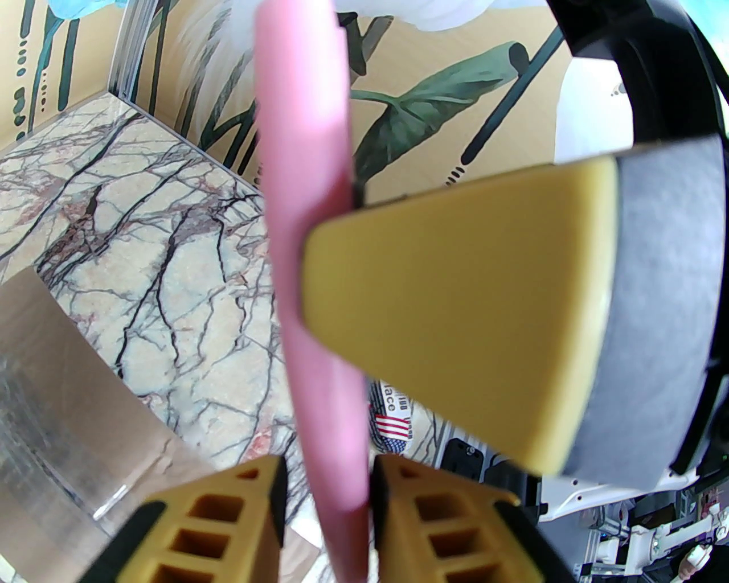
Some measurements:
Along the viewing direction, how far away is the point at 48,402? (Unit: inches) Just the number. 5.4
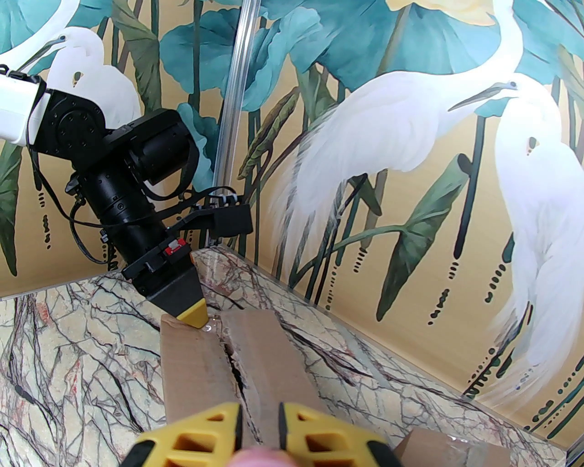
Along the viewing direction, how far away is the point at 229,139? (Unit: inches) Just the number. 31.1
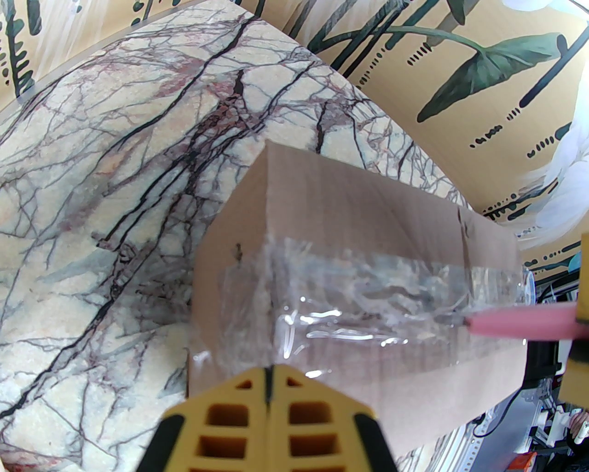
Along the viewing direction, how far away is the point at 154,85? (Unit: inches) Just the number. 11.9
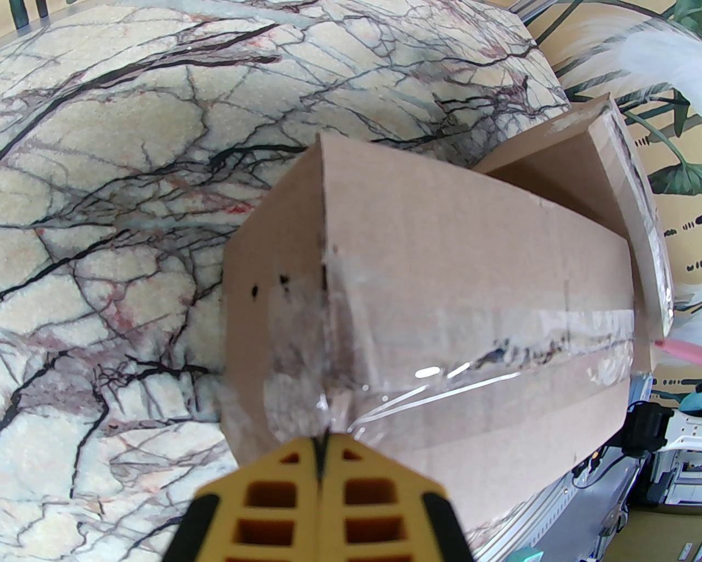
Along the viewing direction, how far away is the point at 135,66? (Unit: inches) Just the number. 9.0
